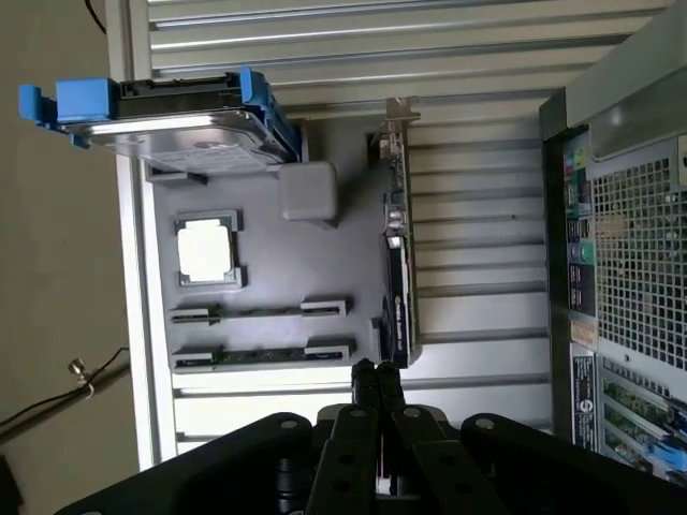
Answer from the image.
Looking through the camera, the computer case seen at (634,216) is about 25 cm away.
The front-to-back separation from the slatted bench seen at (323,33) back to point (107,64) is 86 cm.
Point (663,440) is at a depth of 26 cm.
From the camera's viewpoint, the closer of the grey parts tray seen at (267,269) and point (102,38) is the grey parts tray seen at (267,269).
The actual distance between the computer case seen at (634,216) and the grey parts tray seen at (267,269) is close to 26 cm.
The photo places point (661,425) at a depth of 26 cm.
